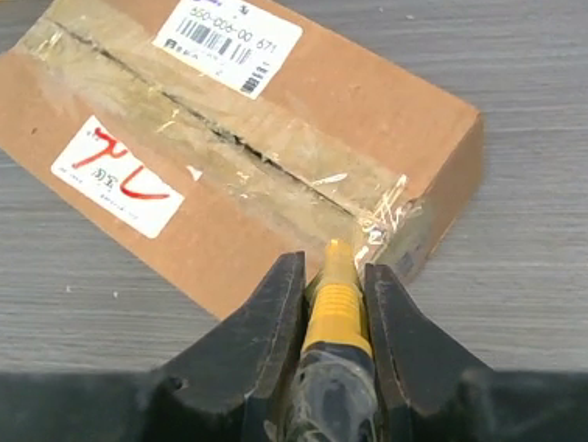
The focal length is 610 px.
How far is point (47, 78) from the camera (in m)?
0.33
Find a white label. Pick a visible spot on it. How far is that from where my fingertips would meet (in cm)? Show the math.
Where the fingertips would meet: pixel (334, 281), depth ≈ 14.9 cm
White label: pixel (227, 38), depth ≈ 32.0 cm
Forward = object depth - fingertip depth = 32.0 - 14.9 = 17.1 cm
Right of the fingertips ≈ -5.9 cm
Down from the fingertips ≈ -10.7 cm
Total distance = sqrt(forward^2 + right^2 + down^2) = sqrt(17.1^2 + (-5.9)^2 + (-10.7)^2) = 21.0 cm
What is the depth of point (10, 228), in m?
0.41
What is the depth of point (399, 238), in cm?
27.9
